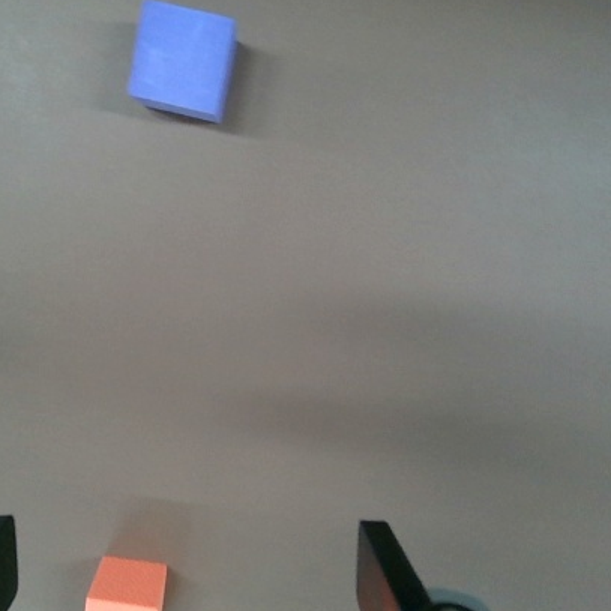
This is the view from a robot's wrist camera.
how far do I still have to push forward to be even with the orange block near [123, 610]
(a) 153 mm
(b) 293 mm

b

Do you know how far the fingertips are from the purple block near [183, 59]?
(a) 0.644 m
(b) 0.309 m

b

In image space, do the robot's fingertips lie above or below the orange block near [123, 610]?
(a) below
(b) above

b

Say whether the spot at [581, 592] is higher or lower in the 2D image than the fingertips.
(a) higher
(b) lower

b

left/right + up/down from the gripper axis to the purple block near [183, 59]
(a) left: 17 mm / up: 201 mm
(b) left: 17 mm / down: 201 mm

a

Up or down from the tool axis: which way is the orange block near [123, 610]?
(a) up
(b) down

b

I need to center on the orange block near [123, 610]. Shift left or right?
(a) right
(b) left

b

